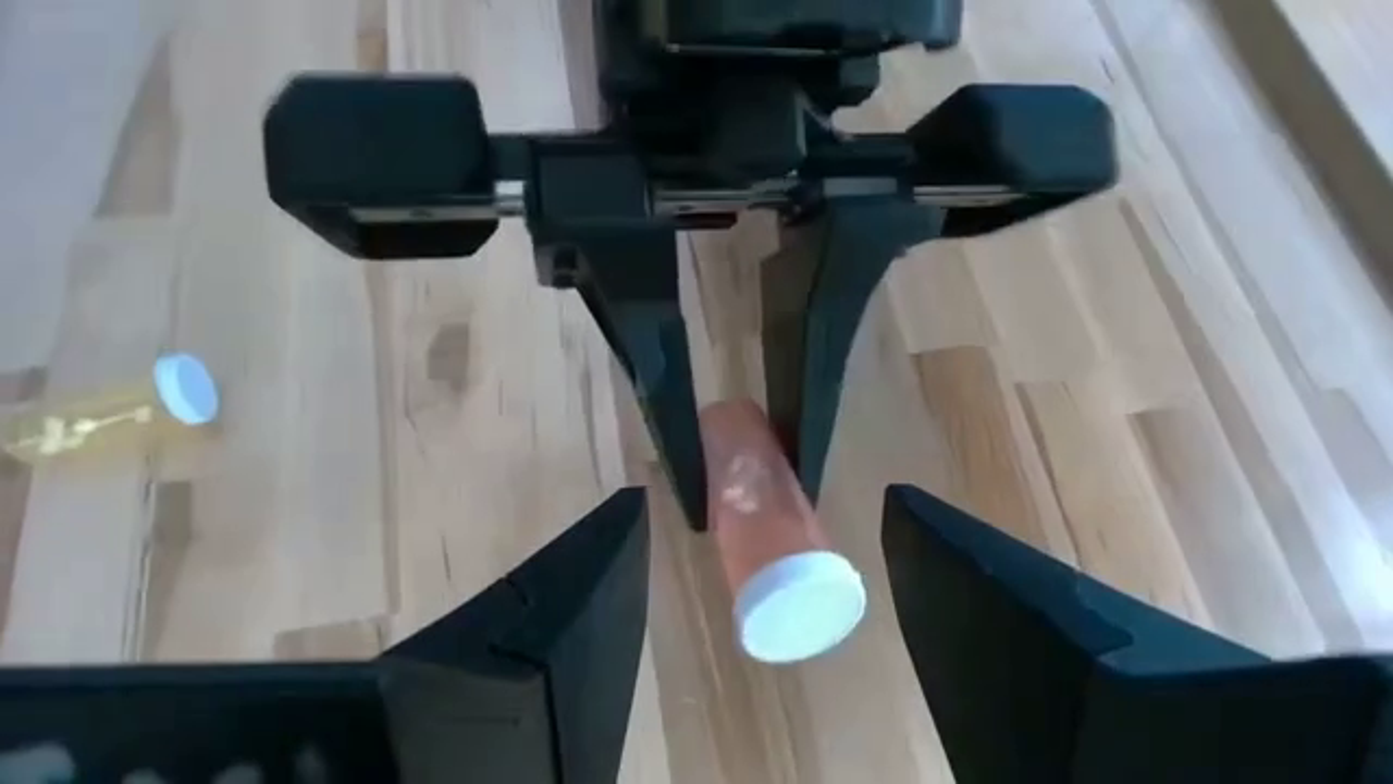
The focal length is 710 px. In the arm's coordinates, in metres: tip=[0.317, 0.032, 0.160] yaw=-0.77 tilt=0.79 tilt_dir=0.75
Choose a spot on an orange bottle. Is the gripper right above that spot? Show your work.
Orange bottle: at (795, 580)
Going straight down, the gripper lands at: (753, 556)
Offset right in the picture: about 0.007 m
Offset up in the picture: about -0.006 m
Picture right, in the arm's axes = (cos(yaw), sin(yaw)) = (cos(-0.77), sin(-0.77)) = (0.718, -0.696)
Picture up, in the arm's axes = (-sin(yaw), cos(yaw)) = (0.696, 0.718)
Move = offset right * picture right + offset up * picture up = 0.007 * (0.718, -0.696) + (-0.006) * (0.696, 0.718) = (0.001, -0.009) m
New position = tip + move = (0.317, 0.032) + (0.001, -0.009) = (0.318, 0.023) m
Length of the move = sqrt(0.001^2 + (-0.009)^2) = 0.009 m
Lined up (within 0.02 m)? 0.009 < 0.02, so yes
